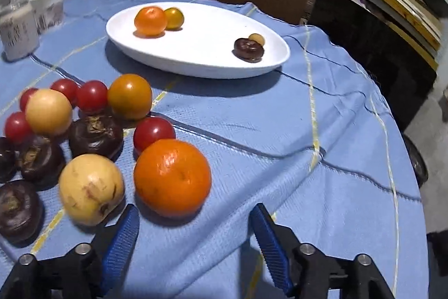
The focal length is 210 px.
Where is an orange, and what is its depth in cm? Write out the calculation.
Location: (173, 180)
Endpoints: (138, 157), (206, 197)
Span in pixels = sqrt((206 - 138)^2 + (197 - 157)^2) = 79 px
Physical span ≈ 4.4 cm
Distance = focal length * physical span / span in pixels = 210 * 4.4 / 79 = 11.7 cm
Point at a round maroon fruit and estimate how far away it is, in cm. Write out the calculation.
Location: (150, 130)
Endpoints: (133, 140), (170, 124)
Span in pixels = sqrt((170 - 133)^2 + (140 - 124)^2) = 40 px
Physical span ≈ 2.8 cm
Distance = focal length * physical span / span in pixels = 210 * 2.8 / 40 = 14.7 cm
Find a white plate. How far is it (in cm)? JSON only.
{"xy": [199, 50], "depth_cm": 25.9}
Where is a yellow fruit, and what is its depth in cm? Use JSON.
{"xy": [91, 181], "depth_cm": 9.8}
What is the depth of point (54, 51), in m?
0.235
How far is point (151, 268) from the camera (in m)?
0.107
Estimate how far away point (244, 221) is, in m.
0.124
